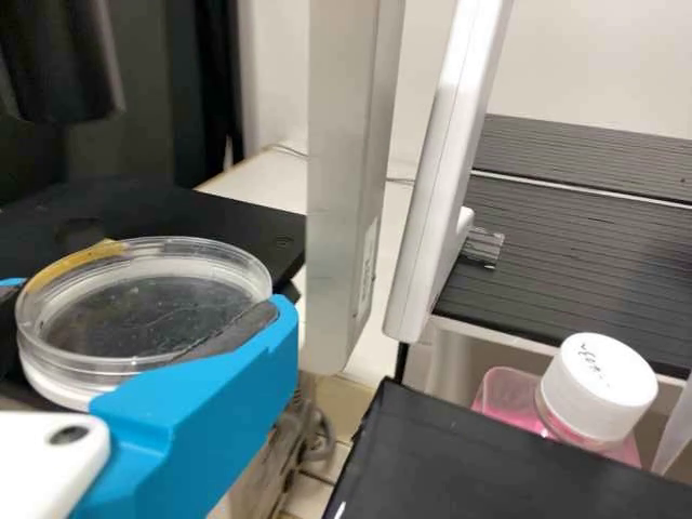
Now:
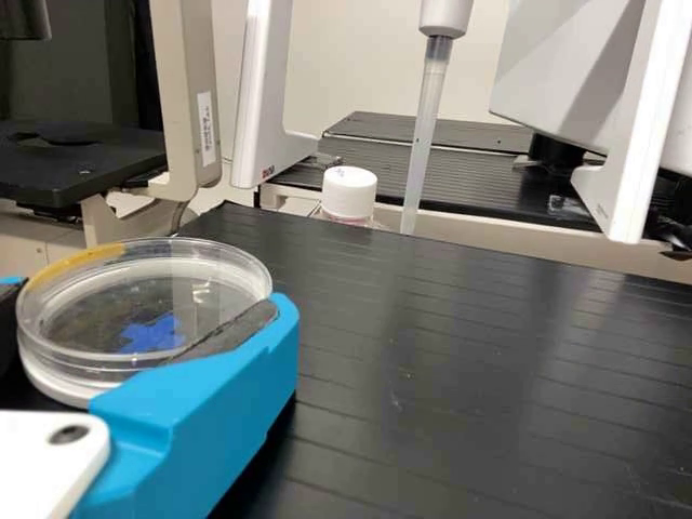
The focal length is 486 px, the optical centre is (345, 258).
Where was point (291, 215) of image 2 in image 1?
[498, 426]
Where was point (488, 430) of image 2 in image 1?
out of view
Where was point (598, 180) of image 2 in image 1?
out of view
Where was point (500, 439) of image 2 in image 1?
out of view
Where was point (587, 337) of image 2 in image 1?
out of view
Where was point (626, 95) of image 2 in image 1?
out of view
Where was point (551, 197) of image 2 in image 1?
out of view
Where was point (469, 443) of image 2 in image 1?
out of view
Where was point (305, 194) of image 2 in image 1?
[480, 336]
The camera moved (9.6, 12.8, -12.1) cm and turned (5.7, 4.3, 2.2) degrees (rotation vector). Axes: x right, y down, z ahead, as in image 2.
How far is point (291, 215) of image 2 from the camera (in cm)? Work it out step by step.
Match in image 1: (498, 426)
Lens distortion: small
Without the rotation = (498, 426) rotated by (-5.7, -4.3, -2.2) degrees = (471, 472)
Disparity in y = 472 - 215 = 257 px
Pixels from centre = 472 - 258 = 214 px
Depth = (focal length * move down - pixels from centre * move ahead) / disparity = (486 * 12.8 - 214 * (-12.1)) / 257 = (6220.8 - (-2589.4)) / 257 = 8810.2 / 257 = 34.3 cm
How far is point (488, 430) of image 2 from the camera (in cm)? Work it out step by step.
Match in image 1: out of view, so can't triangulate
Estimated depth ~ 16.6 cm
